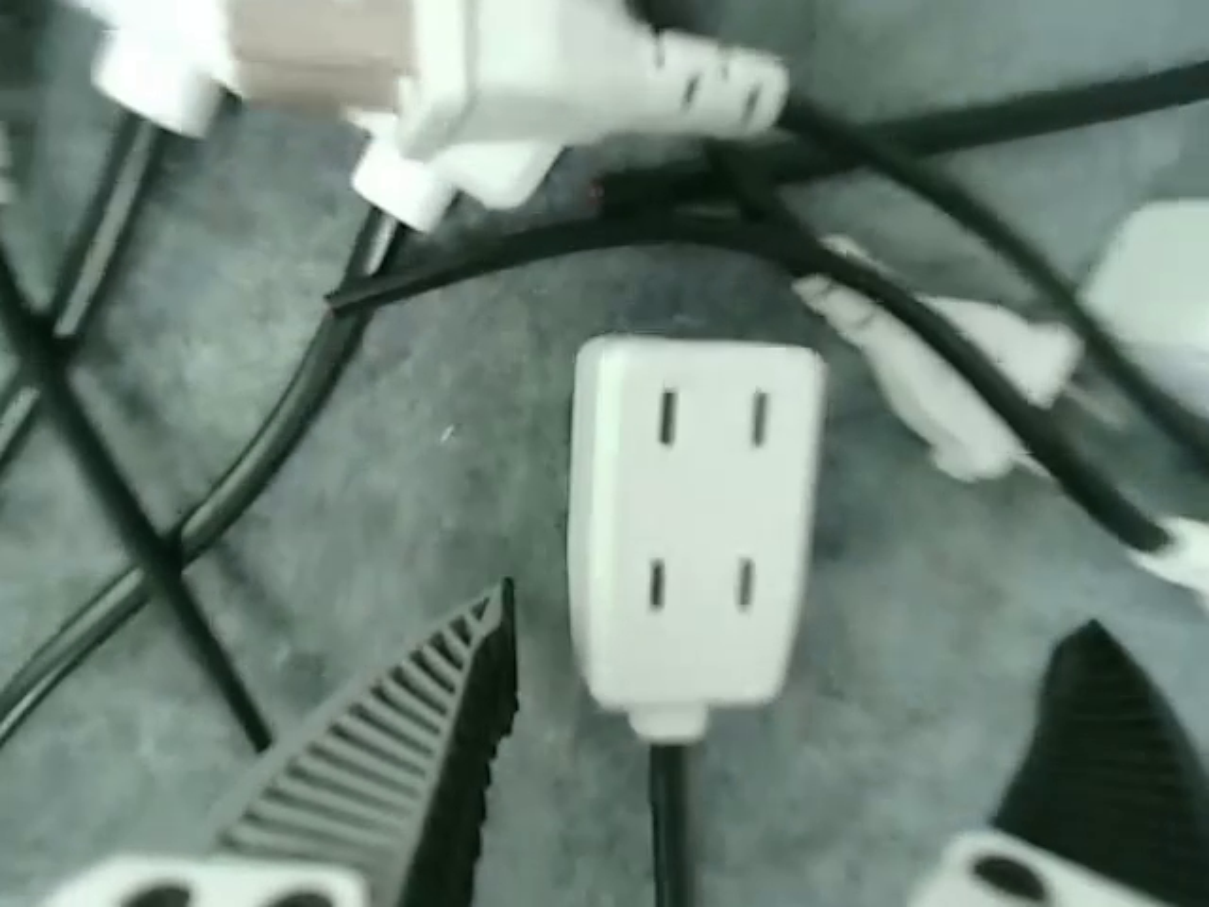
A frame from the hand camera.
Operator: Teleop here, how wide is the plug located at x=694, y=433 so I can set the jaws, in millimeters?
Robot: Close to 28 millimeters.
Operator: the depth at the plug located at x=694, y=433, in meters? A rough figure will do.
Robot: Roughly 0.10 meters.
